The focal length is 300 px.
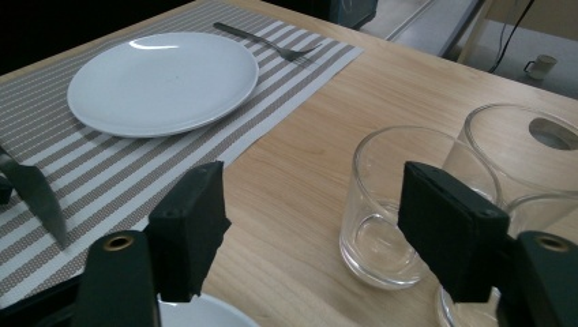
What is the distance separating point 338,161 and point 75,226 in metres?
0.218

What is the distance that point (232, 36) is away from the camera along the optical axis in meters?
0.431

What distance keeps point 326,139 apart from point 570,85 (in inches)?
75.42

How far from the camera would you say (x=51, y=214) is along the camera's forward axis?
0.219m

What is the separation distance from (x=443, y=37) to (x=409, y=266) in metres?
2.116

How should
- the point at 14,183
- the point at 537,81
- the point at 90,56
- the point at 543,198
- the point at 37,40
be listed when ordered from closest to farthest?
the point at 543,198 → the point at 14,183 → the point at 90,56 → the point at 37,40 → the point at 537,81

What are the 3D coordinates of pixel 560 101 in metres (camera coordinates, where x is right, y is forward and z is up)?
(0.310, 0.334, 0.070)

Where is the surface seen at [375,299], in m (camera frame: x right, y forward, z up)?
(0.057, 0.191, -0.088)

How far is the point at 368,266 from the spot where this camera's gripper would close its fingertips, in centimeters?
9.9

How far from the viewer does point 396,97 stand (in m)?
0.336

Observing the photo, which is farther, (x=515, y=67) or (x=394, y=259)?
(x=515, y=67)

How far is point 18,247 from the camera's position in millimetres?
211

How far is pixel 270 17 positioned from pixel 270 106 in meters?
0.232

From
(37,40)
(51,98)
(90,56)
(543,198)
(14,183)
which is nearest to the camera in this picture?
(543,198)

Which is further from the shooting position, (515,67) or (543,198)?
(515,67)

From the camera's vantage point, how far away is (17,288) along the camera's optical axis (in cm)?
19.2

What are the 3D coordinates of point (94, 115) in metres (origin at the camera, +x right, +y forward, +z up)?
(-0.189, 0.287, 0.047)

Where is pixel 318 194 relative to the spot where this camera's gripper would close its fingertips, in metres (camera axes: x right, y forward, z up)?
(0.016, 0.133, -0.019)

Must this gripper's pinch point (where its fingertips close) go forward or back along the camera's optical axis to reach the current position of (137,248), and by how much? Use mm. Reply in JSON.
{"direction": "back", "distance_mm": 50}

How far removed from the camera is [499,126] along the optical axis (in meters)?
0.190

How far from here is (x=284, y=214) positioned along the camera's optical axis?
0.232 metres

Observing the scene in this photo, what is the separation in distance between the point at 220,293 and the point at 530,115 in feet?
0.754

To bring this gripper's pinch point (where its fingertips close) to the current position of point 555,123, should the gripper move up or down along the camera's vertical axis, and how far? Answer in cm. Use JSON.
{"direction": "up", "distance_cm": 3.1}

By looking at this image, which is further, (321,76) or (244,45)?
(244,45)

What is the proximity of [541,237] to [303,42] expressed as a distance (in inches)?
15.82

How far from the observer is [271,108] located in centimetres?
31.8

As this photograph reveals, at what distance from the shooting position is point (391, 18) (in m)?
2.040
